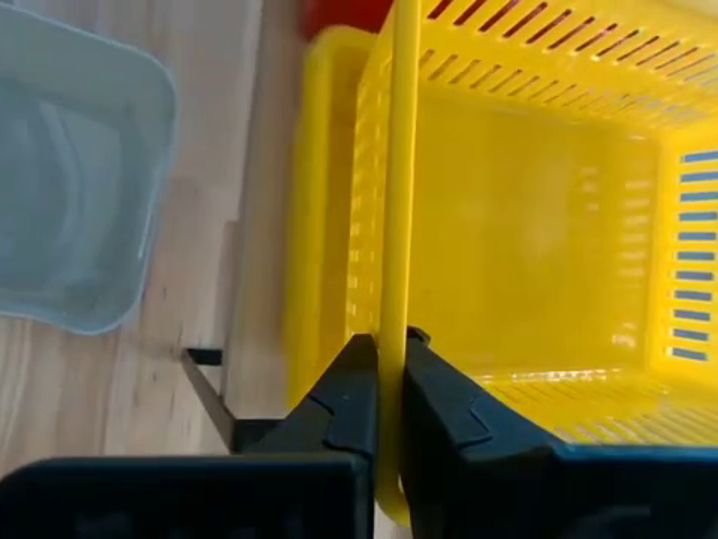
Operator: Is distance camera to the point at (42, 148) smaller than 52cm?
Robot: yes
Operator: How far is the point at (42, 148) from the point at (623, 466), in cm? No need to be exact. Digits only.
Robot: 33
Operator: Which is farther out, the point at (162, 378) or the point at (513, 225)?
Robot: point at (162, 378)
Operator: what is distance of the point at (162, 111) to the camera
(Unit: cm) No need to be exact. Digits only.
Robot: 30
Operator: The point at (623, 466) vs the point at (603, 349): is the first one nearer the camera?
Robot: yes
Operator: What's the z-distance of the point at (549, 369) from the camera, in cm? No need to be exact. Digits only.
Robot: 22
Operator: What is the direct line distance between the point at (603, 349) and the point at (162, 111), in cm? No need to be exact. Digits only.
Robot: 29
